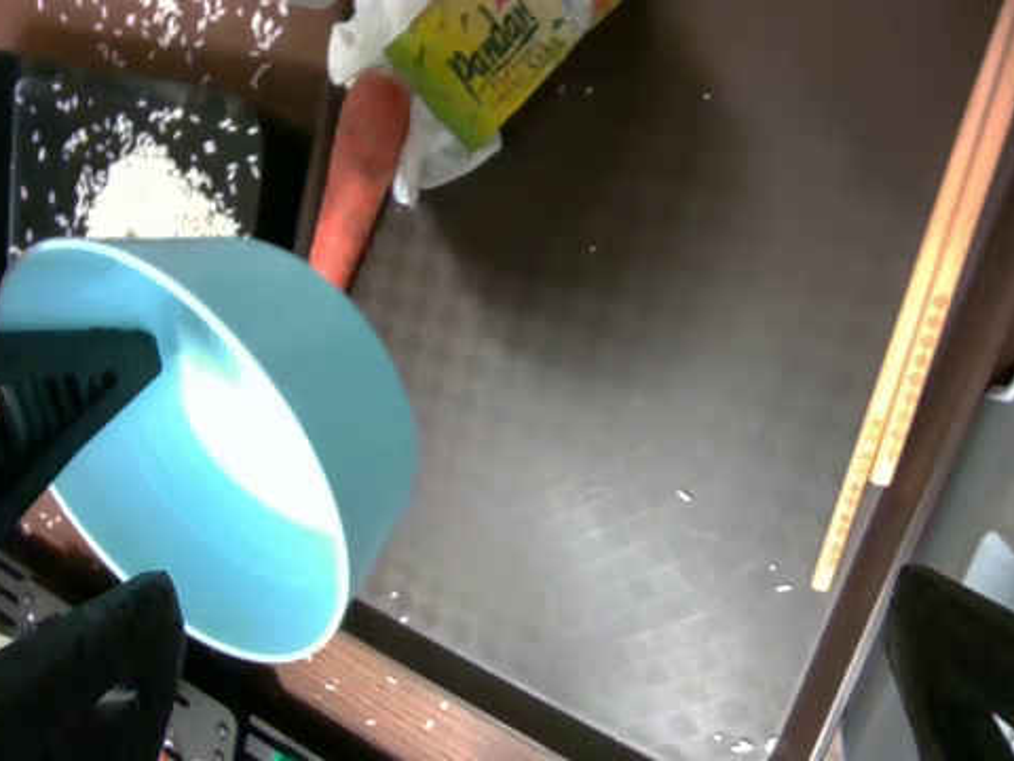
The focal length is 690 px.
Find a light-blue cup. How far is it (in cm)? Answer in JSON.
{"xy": [237, 487], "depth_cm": 23.8}
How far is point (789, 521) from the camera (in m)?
0.273
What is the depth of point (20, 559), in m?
0.475
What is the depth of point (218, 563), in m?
0.221
